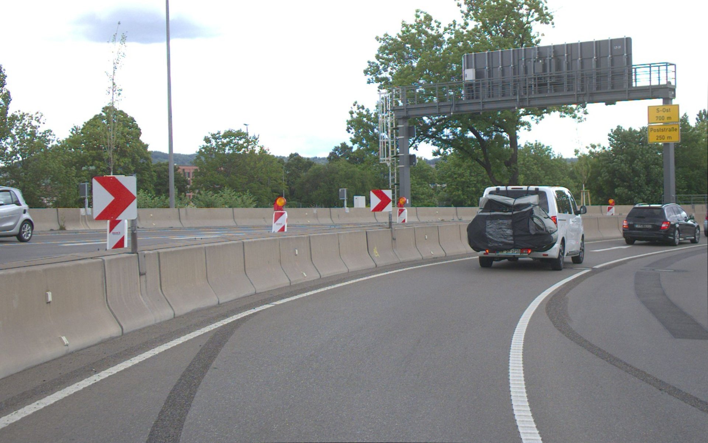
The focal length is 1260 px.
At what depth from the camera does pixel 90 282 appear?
41.7 ft

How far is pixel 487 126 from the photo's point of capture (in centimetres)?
7398

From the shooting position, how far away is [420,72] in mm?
75201

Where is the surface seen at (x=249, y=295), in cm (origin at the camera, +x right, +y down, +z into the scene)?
(-150, 114, 1853)

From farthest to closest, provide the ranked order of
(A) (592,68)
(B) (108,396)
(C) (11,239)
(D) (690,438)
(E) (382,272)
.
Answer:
(A) (592,68)
(C) (11,239)
(E) (382,272)
(B) (108,396)
(D) (690,438)

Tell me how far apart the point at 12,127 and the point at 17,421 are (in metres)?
36.1

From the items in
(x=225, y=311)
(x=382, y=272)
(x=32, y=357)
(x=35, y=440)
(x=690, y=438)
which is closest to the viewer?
(x=35, y=440)

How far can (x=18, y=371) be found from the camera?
10.3 metres

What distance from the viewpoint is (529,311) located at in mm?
18185

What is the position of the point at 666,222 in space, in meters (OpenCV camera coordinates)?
(10.39, 0.17, 41.67)

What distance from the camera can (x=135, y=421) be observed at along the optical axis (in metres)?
8.63

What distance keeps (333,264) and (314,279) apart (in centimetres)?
157

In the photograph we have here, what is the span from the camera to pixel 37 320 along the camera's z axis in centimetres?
1118

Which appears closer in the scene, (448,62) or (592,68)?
(592,68)

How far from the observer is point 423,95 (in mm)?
74335

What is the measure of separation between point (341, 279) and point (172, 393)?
533 inches

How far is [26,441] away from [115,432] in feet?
1.88

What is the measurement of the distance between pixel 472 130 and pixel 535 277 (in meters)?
49.4

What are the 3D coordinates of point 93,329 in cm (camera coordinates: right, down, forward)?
(-255, 110, 1248)

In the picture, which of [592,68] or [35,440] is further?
[592,68]

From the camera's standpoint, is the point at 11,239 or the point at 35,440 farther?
the point at 11,239

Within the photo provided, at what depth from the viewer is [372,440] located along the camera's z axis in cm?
817

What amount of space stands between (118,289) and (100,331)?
118 centimetres
